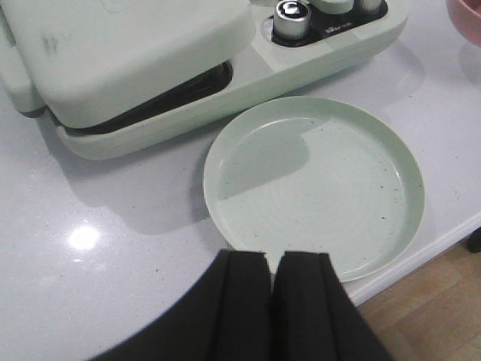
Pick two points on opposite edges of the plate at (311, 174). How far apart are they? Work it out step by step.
True span ≈ 18.3 cm
Edge pixels: (204, 172), (424, 202)
Span in pixels = √((424 - 204)² + (202 - 172)²) = 222 px
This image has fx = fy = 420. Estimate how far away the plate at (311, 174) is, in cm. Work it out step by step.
Distance from the camera = focal length × true span / span in pixels = 420 × 18.3 / 222 = 34.6 cm
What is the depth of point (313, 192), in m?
0.360
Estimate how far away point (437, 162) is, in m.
0.393
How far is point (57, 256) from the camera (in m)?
0.321
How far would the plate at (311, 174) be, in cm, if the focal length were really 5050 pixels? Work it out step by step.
Distance from the camera = focal length × true span / span in pixels = 5050 × 18.3 / 222 = 416.3 cm
